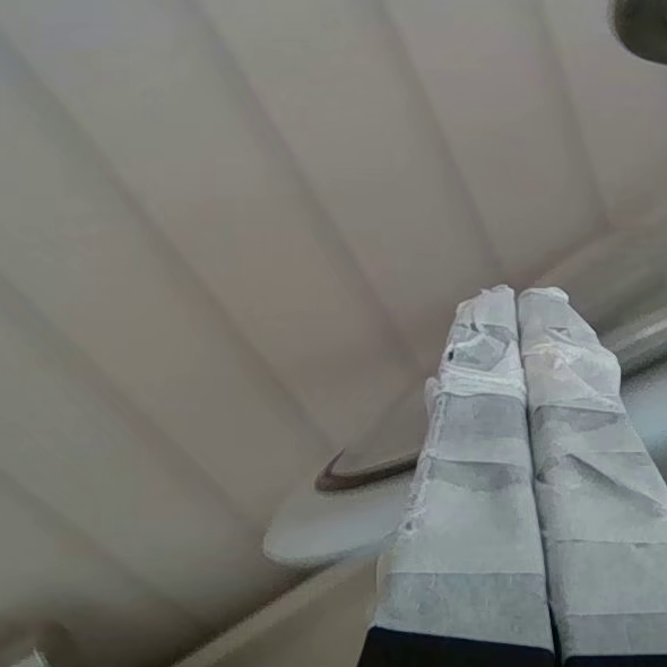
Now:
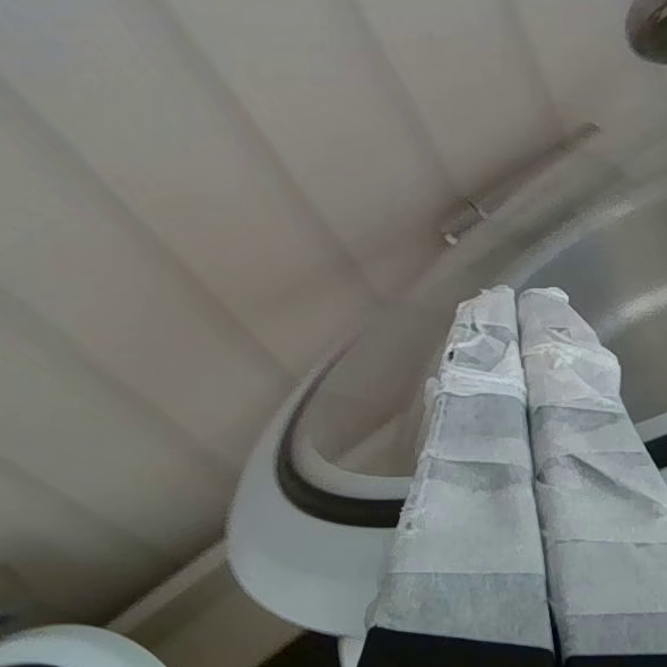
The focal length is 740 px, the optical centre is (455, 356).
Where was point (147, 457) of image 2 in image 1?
[194, 520]
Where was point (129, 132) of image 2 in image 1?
[207, 219]
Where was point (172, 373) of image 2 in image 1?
[225, 441]
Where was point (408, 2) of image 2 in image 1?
[471, 107]
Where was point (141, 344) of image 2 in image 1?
[199, 413]
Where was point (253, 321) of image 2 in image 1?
[305, 394]
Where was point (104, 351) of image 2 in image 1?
[164, 418]
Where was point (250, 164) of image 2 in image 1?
[315, 249]
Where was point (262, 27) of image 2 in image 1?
[336, 128]
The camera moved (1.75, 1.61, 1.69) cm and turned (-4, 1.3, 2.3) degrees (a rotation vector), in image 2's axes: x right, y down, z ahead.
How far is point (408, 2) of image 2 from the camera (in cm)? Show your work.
In image 1: (471, 107)
Lens distortion: small
Corrected for the turn = (471, 107) rotated by (4, -1.3, -2.3) degrees = (443, 48)
Disparity in y = 48 - 2 = 46 px
Pixels from centre = 48 - 356 = -308 px
Depth = (focal length × move down - pixels from centre × move ahead) / disparity = (740 × 1.61 - (-308) × 1.69) / 46 = (1191.4 - (-520.52)) / 46 = 1711.92 / 46 = 37.2 cm
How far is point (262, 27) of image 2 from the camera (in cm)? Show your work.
In image 1: (336, 128)
Lens distortion: small
Corrected for the turn = (336, 128) rotated by (4, -1.3, -2.3) degrees = (305, 75)
Disparity in y = 75 - 27 = 48 px
Pixels from centre = 75 - 356 = -281 px
Depth = (focal length × move down - pixels from centre × move ahead) / disparity = (740 × 1.61 - (-281) × 1.69) / 48 = (1191.4 - (-474.89)) / 48 = 1666.29 / 48 = 34.7 cm
